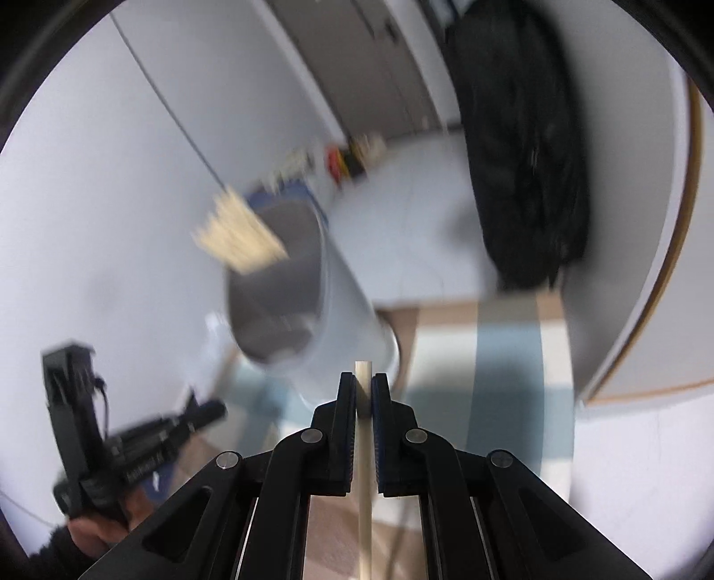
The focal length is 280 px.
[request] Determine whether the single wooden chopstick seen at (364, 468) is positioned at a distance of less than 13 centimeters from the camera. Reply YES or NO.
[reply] YES
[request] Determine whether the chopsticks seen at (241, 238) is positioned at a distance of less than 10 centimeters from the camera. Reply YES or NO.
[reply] NO
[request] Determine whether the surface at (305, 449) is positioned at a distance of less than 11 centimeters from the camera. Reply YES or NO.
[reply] YES
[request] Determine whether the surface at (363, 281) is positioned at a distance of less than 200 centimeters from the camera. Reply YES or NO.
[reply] YES
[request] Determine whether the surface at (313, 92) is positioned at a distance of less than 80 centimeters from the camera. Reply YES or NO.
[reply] NO
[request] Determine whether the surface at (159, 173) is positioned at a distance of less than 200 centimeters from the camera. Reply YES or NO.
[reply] YES
